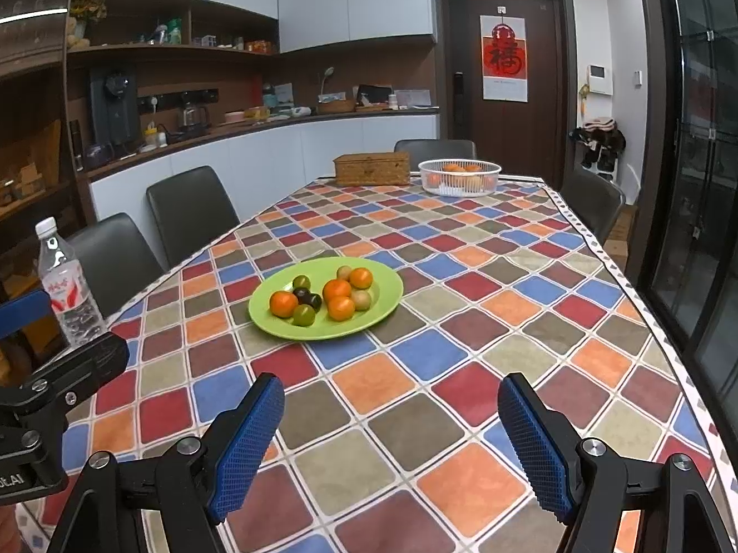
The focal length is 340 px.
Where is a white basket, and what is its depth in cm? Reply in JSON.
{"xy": [440, 180], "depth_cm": 95.9}
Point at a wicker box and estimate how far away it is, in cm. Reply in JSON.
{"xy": [362, 168], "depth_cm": 111.1}
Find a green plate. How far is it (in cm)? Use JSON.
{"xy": [387, 288], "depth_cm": 48.8}
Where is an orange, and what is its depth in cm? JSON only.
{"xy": [282, 301], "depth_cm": 43.4}
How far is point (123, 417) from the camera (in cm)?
28.2
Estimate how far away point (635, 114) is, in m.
1.49
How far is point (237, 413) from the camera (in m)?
0.09
